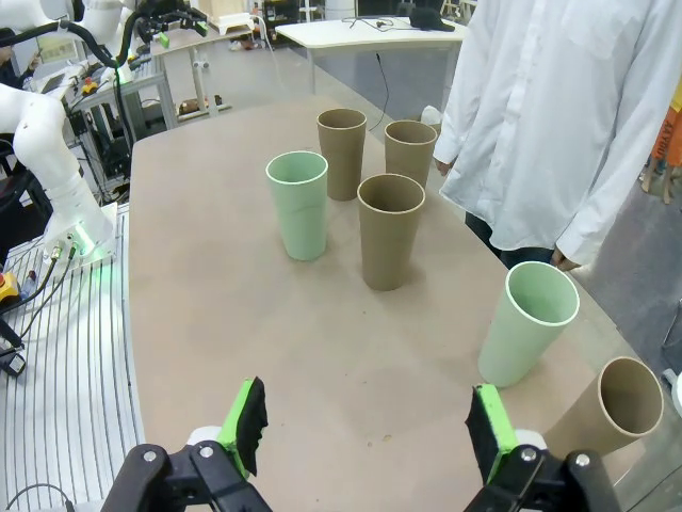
Q: How far is the grey-brown cup at (391,197) from me, looking through this camera?
A: Approx. 0.529 m.
Q: Find the true width of the grey-brown cup at (391,197).
A: Approx. 0.071 m.
Q: gripper aperture needed for the mint cup at (294,210)?
A: Approx. 0.072 m.
Q: Longest side of the mint cup at (294,210) — how long?
A: Approx. 0.171 m.
Q: Give me a length estimate for the grey-brown cup at (391,197).
A: Approx. 0.168 m.
